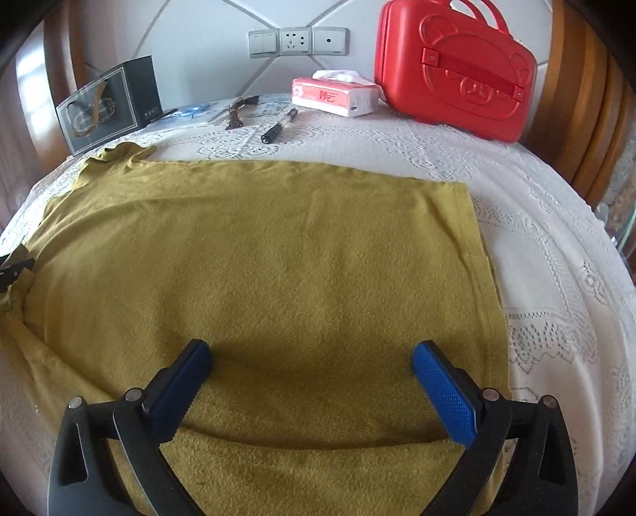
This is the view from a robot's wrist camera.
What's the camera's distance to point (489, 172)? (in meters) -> The camera is 0.236 m from point (489, 172).
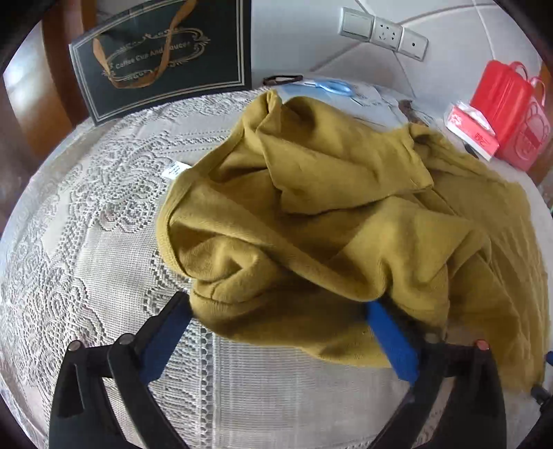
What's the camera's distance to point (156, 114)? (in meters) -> The camera is 0.227 m from point (156, 114).
